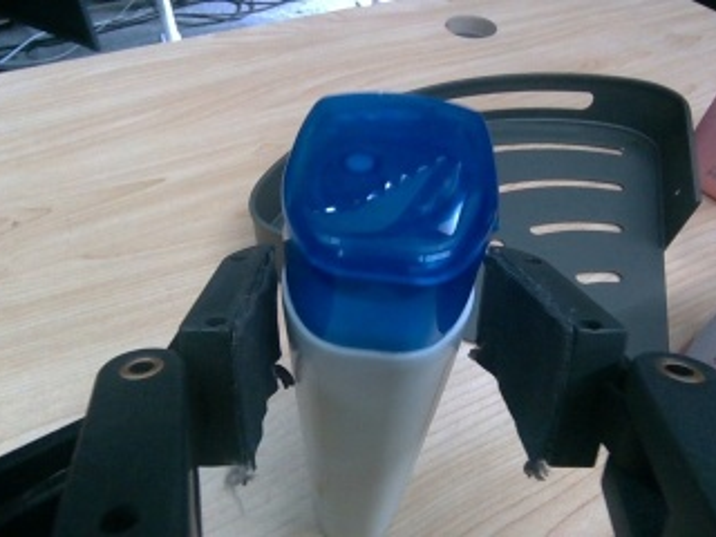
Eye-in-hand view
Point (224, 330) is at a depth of 73 mm.
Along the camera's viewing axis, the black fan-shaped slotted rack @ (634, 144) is 356 mm out.
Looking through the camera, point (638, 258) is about 285 mm away.
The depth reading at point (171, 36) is 1527 mm.
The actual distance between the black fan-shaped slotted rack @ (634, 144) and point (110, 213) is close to 362 mm.
